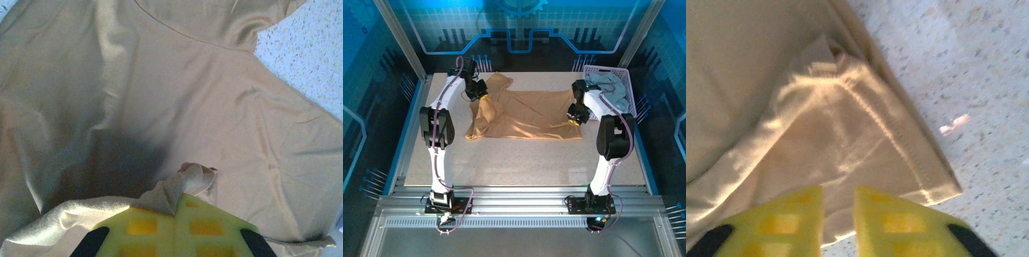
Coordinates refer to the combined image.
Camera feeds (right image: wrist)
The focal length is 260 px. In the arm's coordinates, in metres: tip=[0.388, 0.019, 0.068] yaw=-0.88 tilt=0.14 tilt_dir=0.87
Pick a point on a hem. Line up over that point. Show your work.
Hem: pixel (899, 145)
Spot straight below the gripper: (839, 141)
Error right in the picture ≈ 0.032 m
Error up in the picture ≈ -0.002 m
Picture right, in the arm's axes = (cos(yaw), sin(yaw)) = (cos(-0.88), sin(-0.88)) = (0.637, -0.771)
Picture up, in the arm's axes = (-sin(yaw), cos(yaw)) = (0.771, 0.637)
Move = error right * picture right + error up * picture up = 0.032 * (0.637, -0.771) + (-0.002) * (0.771, 0.637) = (0.019, -0.026) m
Target = tip + move = (0.388, 0.019) + (0.019, -0.026) = (0.407, -0.007) m
Distance to move = sqrt(0.019^2 + (-0.026)^2) = 0.032 m
Lined up already (within 0.02 m)? 0.032 >= 0.02, so no
